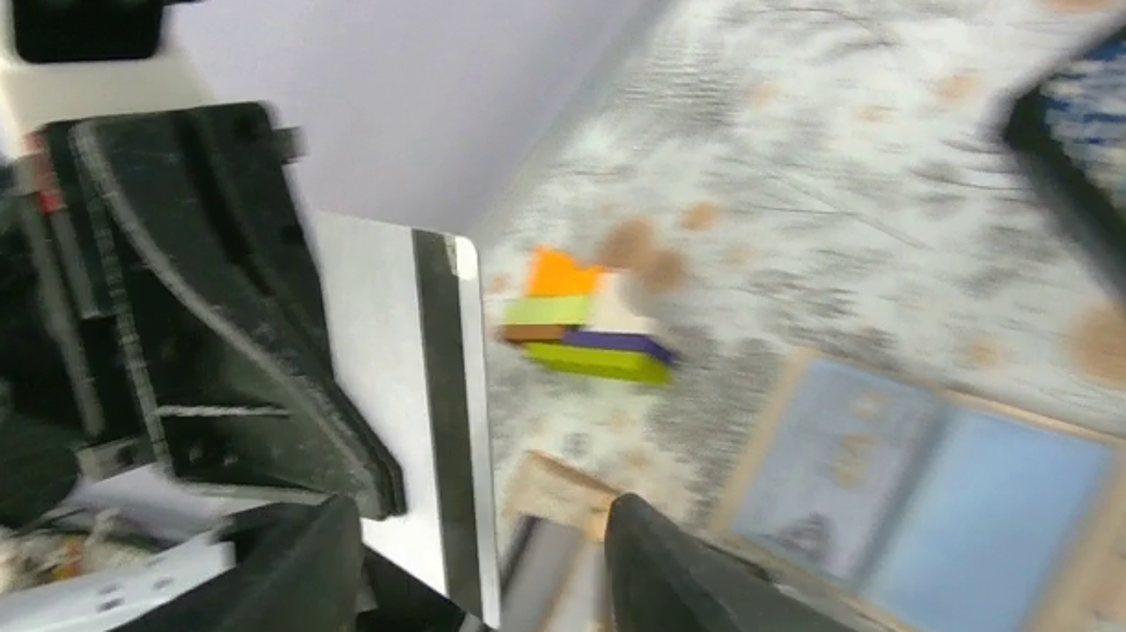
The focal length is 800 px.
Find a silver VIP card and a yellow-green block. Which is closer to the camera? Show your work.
Silver VIP card: pixel (861, 421), depth ≈ 37.4 cm
Yellow-green block: pixel (601, 363), depth ≈ 46.6 cm
Comparison: 37.4 < 46.6
Closer: silver VIP card
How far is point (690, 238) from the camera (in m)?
0.484
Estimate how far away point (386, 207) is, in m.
0.691
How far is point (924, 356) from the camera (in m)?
0.362
